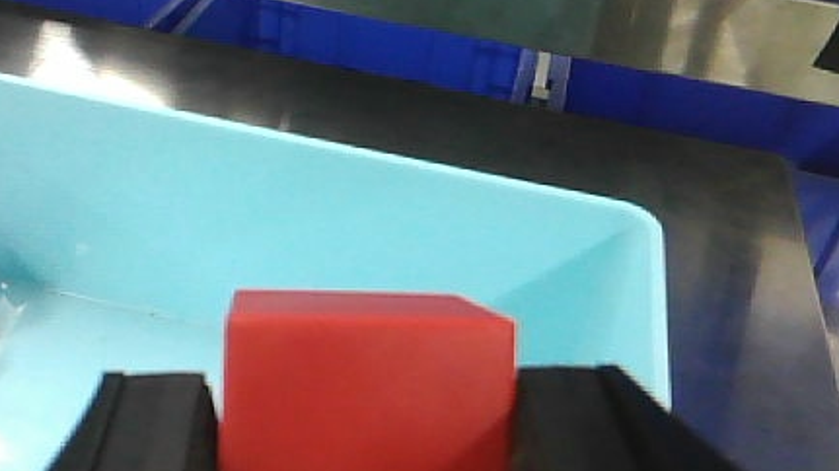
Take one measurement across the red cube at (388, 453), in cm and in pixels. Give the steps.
Physical size ≈ 3.2 cm
Edge pixels: (218, 453), (509, 453)
Apparent size = 509 - 218 = 291 px
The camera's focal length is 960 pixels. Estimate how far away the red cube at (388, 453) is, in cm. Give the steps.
Distance = focal length × physical size / apparent size = 960 × 3.2 / 291 = 10.6 cm
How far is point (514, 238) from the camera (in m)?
0.36
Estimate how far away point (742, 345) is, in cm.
43.7
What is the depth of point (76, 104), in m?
0.37
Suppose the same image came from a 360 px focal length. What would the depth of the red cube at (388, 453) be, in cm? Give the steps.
Distance = focal length × physical size / apparent size = 360 × 3.2 / 291 = 4.0 cm
